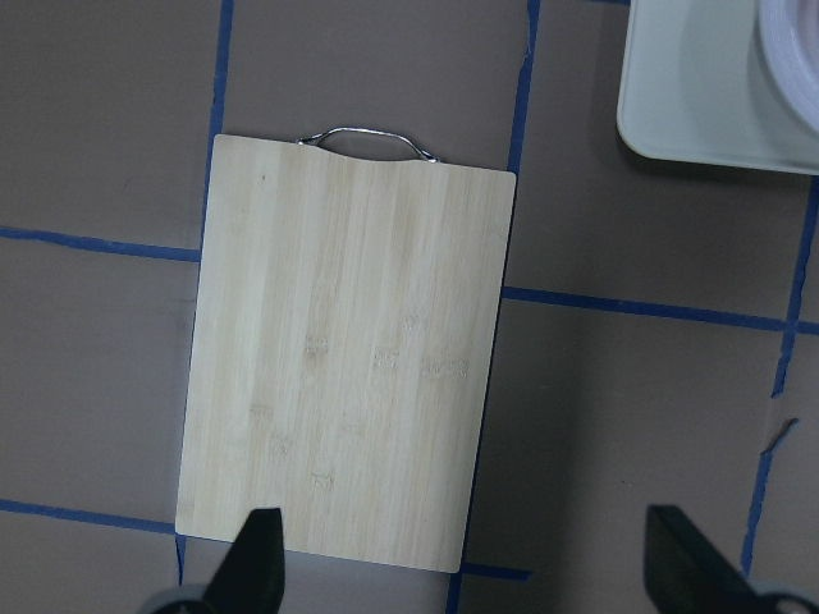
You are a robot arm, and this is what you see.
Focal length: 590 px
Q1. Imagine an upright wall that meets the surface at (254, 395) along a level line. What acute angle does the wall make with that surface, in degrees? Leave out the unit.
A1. 89

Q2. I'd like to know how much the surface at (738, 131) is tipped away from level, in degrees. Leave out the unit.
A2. 1

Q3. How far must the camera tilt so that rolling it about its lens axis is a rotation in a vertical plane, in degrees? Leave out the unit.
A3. 84

